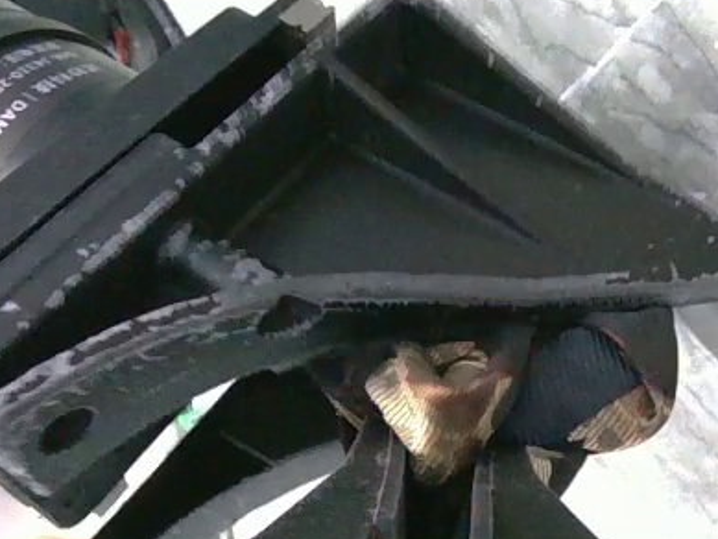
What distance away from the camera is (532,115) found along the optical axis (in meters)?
0.14

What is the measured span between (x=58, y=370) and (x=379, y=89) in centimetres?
7.4

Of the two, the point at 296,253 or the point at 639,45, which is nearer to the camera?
the point at 296,253

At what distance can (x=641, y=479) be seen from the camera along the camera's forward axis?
215mm

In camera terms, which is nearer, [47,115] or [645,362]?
[645,362]

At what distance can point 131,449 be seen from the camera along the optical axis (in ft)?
0.50

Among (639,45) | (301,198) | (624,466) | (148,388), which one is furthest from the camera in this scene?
(624,466)

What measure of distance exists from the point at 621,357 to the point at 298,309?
0.169ft

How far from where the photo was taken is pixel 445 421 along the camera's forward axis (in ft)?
0.37

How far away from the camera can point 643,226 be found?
5.20 inches

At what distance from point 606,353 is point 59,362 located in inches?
3.09

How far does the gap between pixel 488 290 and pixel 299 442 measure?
64mm

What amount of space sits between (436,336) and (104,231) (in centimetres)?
5.0

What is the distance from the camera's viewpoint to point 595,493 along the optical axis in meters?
0.24

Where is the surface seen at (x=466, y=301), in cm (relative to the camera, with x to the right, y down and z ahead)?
(1.6, 0.5, 12.1)

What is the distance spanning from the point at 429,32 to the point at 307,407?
0.08 m

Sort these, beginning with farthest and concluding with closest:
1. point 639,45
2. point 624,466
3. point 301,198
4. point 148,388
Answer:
point 624,466 → point 639,45 → point 301,198 → point 148,388

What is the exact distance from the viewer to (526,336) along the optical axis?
12.7cm

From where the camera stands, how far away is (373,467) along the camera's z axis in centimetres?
10.7

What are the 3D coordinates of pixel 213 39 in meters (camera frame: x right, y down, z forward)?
(-0.024, -0.039, 0.144)

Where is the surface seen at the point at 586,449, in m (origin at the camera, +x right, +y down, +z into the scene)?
(0.035, 0.028, 0.118)

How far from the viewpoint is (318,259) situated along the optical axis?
129 millimetres

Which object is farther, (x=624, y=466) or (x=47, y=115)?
(x=624, y=466)
